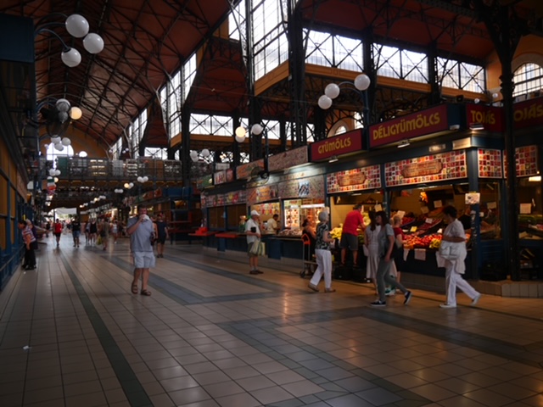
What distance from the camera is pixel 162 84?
3372 cm

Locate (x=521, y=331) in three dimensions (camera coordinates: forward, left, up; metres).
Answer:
(5.41, -3.05, -1.56)

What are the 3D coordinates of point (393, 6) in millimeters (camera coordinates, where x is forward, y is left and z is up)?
(20562, -5652, 9158)

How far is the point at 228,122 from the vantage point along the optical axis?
35031mm

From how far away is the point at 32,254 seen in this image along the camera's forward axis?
13352 mm

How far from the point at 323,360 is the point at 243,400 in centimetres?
122

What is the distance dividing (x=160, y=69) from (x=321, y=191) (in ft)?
76.6

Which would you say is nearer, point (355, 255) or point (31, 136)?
point (355, 255)

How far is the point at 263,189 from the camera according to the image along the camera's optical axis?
15992 mm

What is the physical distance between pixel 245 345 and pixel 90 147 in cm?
5552

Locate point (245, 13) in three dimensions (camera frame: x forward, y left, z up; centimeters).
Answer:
(2120, 124, 912)

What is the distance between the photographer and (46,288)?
9.63 meters

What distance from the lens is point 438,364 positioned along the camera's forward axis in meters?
4.29

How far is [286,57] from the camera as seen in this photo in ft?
62.7

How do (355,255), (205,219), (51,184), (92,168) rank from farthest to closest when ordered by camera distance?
(92,168) → (51,184) → (205,219) → (355,255)

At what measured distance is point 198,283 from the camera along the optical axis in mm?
9875

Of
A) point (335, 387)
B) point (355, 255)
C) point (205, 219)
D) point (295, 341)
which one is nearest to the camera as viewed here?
point (335, 387)

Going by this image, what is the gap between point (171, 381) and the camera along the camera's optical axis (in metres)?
3.93

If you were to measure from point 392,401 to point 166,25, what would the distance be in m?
27.2

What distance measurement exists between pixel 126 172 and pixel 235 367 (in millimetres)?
32515

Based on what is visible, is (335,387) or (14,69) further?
(14,69)

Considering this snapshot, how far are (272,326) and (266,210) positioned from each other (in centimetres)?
1046

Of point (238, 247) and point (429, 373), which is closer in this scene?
point (429, 373)
